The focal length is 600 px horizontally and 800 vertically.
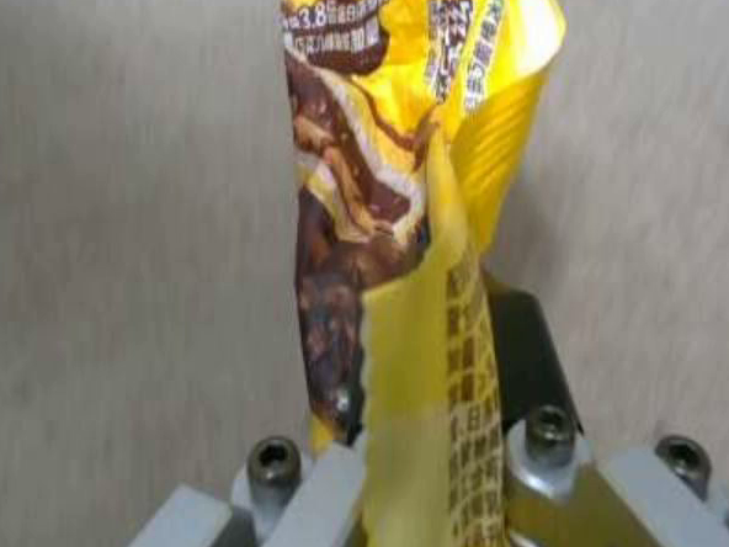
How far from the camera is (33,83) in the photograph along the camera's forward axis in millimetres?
223

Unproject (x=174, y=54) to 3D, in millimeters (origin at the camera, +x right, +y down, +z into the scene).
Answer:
(-73, -63, 235)

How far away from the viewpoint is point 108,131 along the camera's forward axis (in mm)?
213

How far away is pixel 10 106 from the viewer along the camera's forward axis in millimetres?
216

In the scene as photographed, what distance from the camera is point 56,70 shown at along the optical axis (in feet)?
0.744

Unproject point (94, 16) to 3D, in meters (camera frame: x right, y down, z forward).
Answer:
(-0.107, -0.077, 0.245)

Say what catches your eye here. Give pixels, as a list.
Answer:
- yellow snack wrapper (405, 155)

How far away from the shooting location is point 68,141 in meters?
0.209

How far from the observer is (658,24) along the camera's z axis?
0.875 ft

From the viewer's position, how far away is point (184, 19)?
24.6 centimetres

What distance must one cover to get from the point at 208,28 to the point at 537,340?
0.176 metres

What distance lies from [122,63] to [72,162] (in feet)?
0.137

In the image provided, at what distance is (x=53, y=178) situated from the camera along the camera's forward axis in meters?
0.200
